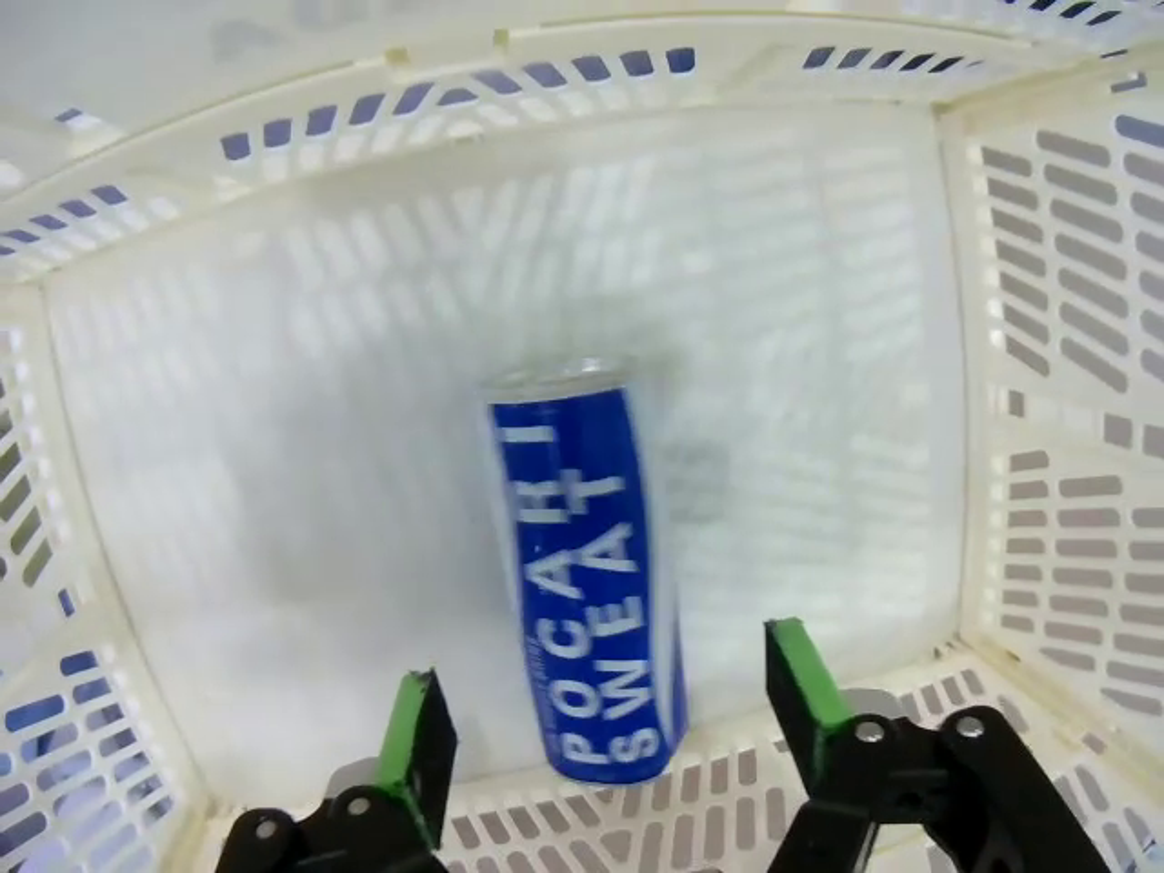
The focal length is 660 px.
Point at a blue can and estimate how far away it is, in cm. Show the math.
Position in the image: (595, 590)
Opposite edges: (516, 584), (664, 564)
Size in pixels = √((664 - 516)² + (584 - 564)²) = 149 px
Real size ≈ 4.4 cm
Depth = focal length · real size / size in pixels = 660 · 4.4 / 149 = 19.5 cm
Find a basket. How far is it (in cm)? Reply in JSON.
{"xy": [862, 228], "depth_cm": 21.9}
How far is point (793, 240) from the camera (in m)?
0.217
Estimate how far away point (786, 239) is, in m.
0.217
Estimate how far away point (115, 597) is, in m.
0.213
